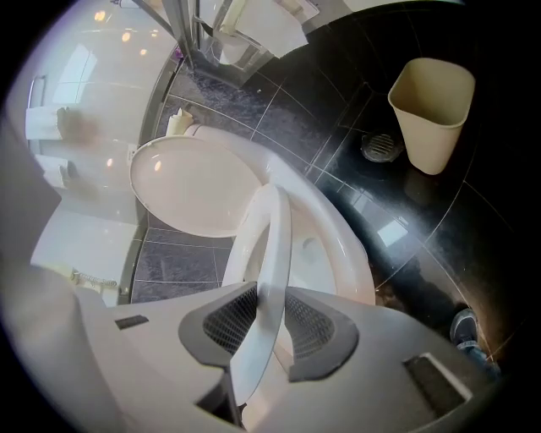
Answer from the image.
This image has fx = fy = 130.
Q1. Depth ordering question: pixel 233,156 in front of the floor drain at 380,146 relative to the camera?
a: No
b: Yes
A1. b

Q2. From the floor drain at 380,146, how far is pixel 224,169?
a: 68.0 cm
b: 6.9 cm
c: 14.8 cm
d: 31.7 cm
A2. a

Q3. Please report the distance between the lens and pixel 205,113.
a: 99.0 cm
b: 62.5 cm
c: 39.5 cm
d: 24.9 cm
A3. c

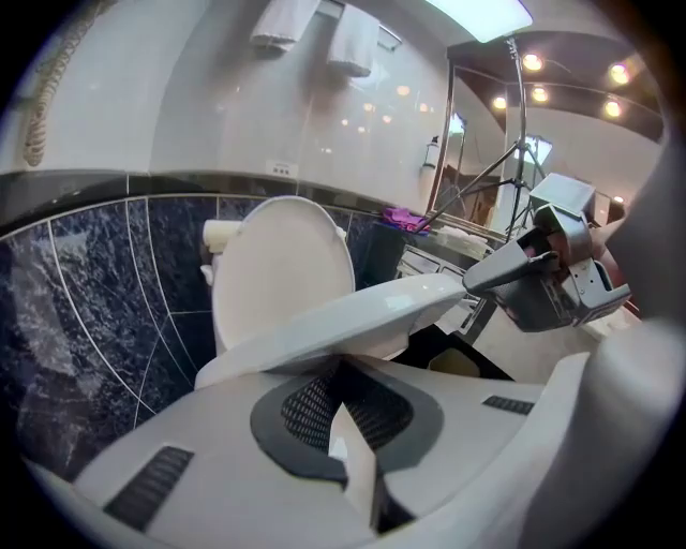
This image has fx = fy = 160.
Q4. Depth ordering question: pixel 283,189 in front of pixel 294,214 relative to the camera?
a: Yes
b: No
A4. b

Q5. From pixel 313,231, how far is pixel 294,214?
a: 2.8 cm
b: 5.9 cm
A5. b

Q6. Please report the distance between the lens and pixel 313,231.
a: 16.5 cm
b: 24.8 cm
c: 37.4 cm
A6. c

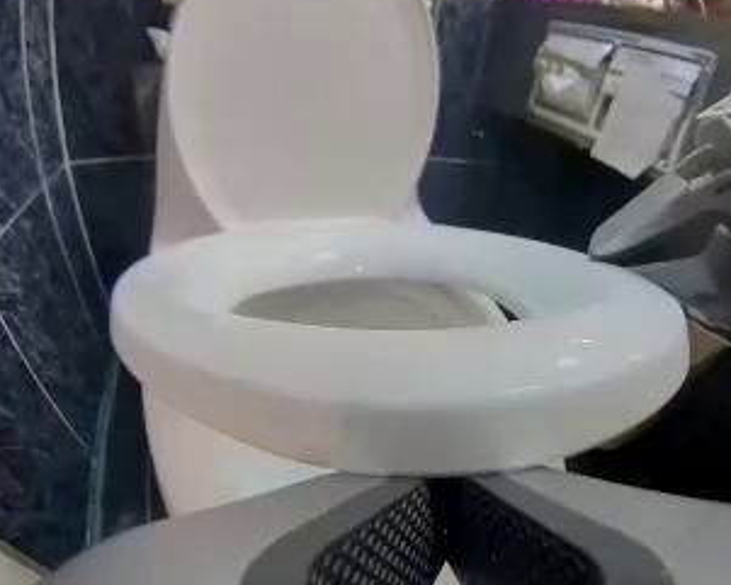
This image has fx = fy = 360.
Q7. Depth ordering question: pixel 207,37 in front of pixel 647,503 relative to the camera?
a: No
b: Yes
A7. a

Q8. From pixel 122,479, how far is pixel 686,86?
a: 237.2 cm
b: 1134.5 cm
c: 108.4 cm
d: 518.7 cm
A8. c

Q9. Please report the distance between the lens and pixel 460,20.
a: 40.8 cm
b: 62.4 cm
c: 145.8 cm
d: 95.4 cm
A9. b

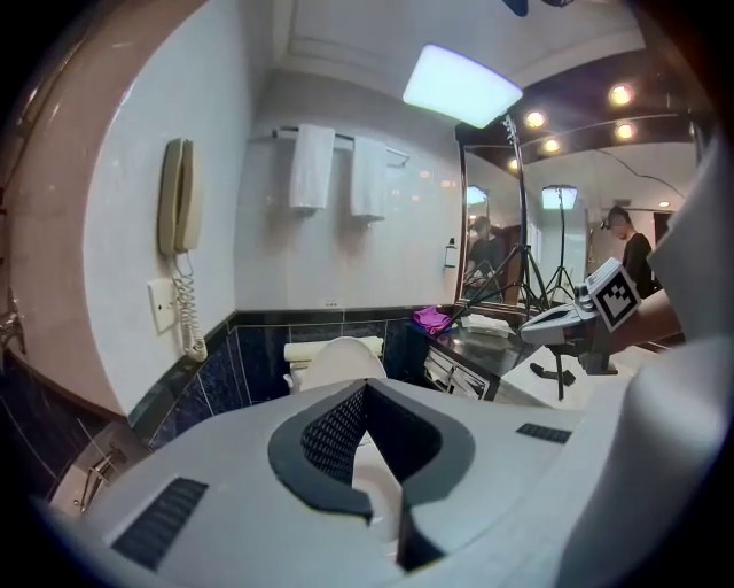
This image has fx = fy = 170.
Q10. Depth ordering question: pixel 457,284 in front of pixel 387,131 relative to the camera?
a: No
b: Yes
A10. a

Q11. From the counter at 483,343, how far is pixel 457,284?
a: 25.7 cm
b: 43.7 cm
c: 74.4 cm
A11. b

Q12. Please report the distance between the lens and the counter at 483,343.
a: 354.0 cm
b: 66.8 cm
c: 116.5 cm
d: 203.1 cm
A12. b

